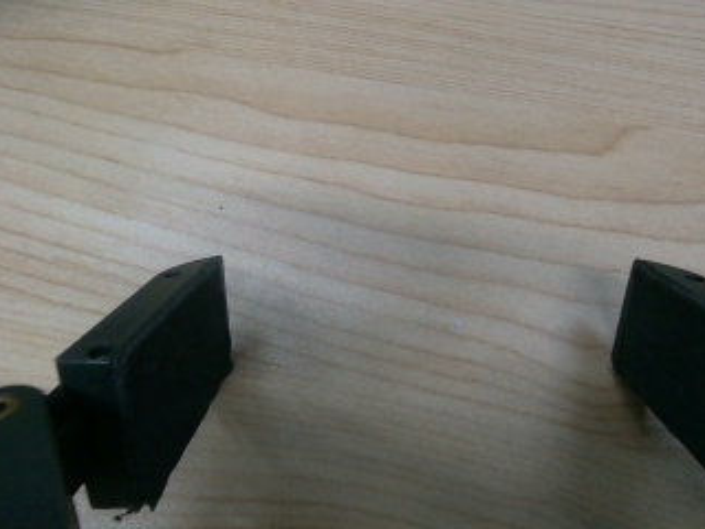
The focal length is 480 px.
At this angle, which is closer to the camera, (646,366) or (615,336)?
(646,366)

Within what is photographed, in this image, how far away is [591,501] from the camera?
8.6cm

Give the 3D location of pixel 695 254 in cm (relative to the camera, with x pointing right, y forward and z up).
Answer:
(8.0, 10.8, 0.2)

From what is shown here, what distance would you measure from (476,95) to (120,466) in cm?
12.1

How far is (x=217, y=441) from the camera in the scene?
0.095 meters

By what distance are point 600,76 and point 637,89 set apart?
0.43 inches

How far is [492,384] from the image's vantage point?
9.7cm

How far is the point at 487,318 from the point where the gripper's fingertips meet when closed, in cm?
1.9

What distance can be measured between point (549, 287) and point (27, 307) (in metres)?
0.117

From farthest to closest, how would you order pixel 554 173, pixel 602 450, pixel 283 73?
pixel 283 73
pixel 554 173
pixel 602 450

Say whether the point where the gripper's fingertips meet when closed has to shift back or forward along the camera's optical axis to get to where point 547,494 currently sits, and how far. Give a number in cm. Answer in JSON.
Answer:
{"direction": "back", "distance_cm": 2.5}

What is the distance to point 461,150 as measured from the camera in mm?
125

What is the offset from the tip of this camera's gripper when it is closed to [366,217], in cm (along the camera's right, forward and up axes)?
(-1.0, 0.5, 1.8)

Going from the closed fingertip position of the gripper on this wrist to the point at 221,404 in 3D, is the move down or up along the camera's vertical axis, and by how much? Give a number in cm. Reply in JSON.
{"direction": "down", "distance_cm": 2.2}

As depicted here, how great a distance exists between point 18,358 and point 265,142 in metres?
0.075

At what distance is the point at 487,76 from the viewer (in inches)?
5.40

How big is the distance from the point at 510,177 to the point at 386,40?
0.200 ft

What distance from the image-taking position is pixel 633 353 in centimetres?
8.4

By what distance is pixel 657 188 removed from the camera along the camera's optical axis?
117 millimetres

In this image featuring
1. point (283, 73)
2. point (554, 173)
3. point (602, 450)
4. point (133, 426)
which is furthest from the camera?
point (283, 73)

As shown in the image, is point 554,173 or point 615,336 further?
point 554,173

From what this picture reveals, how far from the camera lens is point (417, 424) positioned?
3.70 inches

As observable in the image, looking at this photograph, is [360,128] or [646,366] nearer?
[646,366]

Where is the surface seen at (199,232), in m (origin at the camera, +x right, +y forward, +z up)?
(-0.037, 0.117, 0.008)

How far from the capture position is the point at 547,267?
0.355ft

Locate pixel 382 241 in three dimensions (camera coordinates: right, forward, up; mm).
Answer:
(7, 113, 5)

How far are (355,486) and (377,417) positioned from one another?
1.3cm
